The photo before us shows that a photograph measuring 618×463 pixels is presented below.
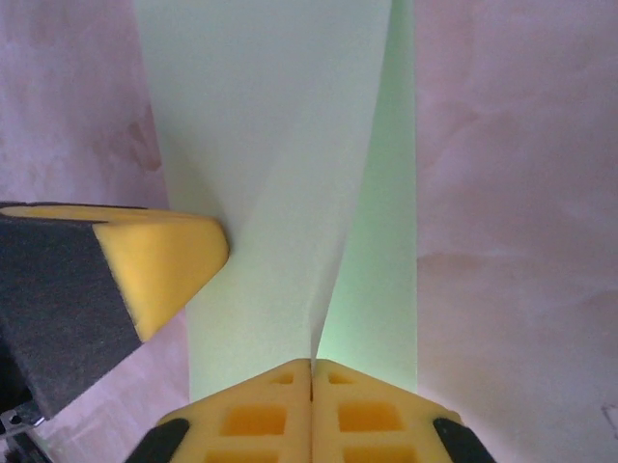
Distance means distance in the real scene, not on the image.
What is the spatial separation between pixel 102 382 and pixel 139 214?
16.3 centimetres

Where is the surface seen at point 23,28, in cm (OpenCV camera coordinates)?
(-15.4, -11.2, 20.3)

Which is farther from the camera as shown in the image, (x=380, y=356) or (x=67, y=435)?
(x=67, y=435)

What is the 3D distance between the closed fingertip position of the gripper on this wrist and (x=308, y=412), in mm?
28

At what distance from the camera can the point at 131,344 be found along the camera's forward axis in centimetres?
10.6

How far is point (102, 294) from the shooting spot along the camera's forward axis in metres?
0.101

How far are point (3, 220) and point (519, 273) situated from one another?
120mm

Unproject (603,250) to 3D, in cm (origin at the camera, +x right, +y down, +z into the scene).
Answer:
(5.3, 0.3, 6.8)

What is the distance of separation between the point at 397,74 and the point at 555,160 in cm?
3.7

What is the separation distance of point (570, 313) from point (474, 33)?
58 millimetres

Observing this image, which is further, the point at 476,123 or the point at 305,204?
the point at 305,204

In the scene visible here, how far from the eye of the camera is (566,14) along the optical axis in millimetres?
65

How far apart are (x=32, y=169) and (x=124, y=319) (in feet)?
0.631

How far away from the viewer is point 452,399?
0.092 metres

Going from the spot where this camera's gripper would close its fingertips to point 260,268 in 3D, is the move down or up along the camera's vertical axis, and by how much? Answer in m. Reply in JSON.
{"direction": "up", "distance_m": 0.025}

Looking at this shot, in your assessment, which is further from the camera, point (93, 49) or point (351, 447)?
point (93, 49)

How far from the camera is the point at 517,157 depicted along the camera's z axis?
7.4cm

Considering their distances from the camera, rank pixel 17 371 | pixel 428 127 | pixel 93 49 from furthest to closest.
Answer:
pixel 93 49 > pixel 17 371 > pixel 428 127

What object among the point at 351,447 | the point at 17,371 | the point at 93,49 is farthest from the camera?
the point at 93,49

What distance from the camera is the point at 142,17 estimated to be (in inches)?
5.42

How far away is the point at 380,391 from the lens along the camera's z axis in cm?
7.3

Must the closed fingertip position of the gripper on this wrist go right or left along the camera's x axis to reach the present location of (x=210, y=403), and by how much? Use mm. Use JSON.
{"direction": "left", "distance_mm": 18}

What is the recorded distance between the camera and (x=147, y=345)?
7.33 inches

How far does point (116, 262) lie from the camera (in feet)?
0.330

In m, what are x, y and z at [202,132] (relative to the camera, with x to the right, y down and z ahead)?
(-0.036, -0.035, 0.129)

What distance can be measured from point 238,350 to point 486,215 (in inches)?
3.92

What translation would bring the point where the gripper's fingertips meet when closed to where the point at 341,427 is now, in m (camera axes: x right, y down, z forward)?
(0.005, 0.000, -0.023)
